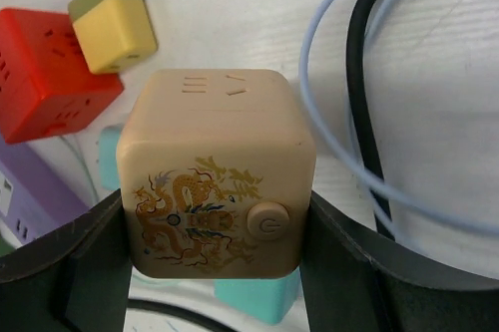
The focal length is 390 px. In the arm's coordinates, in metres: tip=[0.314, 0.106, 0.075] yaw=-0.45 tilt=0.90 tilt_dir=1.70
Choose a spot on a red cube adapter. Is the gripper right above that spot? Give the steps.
Red cube adapter: pixel (40, 90)
Where the gripper would land: (216, 196)
Offset right in the image ≈ -0.116 m
Offset up in the image ≈ 0.038 m
Image right, in the arm's axes = (cos(yaw), sin(yaw)) = (cos(-0.45), sin(-0.45)) = (0.900, -0.435)
Image up, in the arm's axes = (-sin(yaw), cos(yaw)) = (0.435, 0.900)
Move = offset right × image right + offset up × image up = -0.116 × (0.900, -0.435) + 0.038 × (0.435, 0.900) = (-0.088, 0.085) m
New position = tip + move = (0.314, 0.106) + (-0.088, 0.085) = (0.226, 0.191) m
Distance to move = √((-0.088)² + 0.085²) = 0.122 m
Lined up (within 0.02 m)? 0.122 ≥ 0.02, so no
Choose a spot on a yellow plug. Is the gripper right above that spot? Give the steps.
Yellow plug: pixel (109, 15)
Where the gripper would land: (216, 196)
Offset right in the image ≈ -0.095 m
Offset up in the image ≈ 0.079 m
Image right, in the arm's axes = (cos(yaw), sin(yaw)) = (cos(-0.45), sin(-0.45)) = (0.900, -0.435)
Image up, in the arm's axes = (-sin(yaw), cos(yaw)) = (0.435, 0.900)
Move = offset right × image right + offset up × image up = -0.095 × (0.900, -0.435) + 0.079 × (0.435, 0.900) = (-0.051, 0.112) m
New position = tip + move = (0.314, 0.106) + (-0.051, 0.112) = (0.263, 0.218) m
Distance to move = √((-0.051)² + 0.112²) = 0.123 m
Lined up (within 0.02 m)? 0.123 ≥ 0.02, so no
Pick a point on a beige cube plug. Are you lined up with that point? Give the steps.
Beige cube plug: pixel (216, 148)
Where the gripper would land: (216, 196)
Offset right in the image ≈ 0.025 m
Offset up in the image ≈ 0.026 m
Image right, in the arm's axes = (cos(yaw), sin(yaw)) = (cos(-0.45), sin(-0.45)) = (0.900, -0.435)
Image up, in the arm's axes = (-sin(yaw), cos(yaw)) = (0.435, 0.900)
Move = offset right × image right + offset up × image up = 0.025 × (0.900, -0.435) + 0.026 × (0.435, 0.900) = (0.034, 0.013) m
New position = tip + move = (0.314, 0.106) + (0.034, 0.013) = (0.348, 0.119) m
Distance to move = √(0.034² + 0.013²) = 0.036 m
Lined up (within 0.02 m)? 0.036 ≥ 0.02, so no
